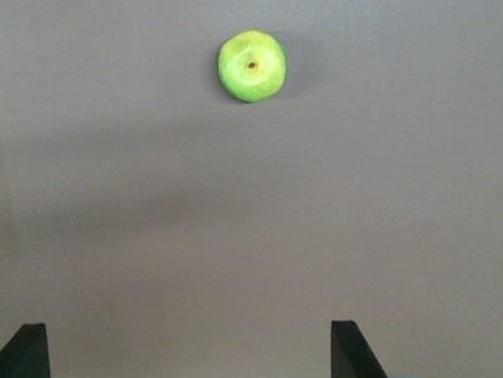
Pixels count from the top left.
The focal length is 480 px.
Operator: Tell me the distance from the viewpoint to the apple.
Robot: 0.530m.
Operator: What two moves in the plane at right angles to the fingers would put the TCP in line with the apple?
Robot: 0.049m to the right, then 0.118m up.
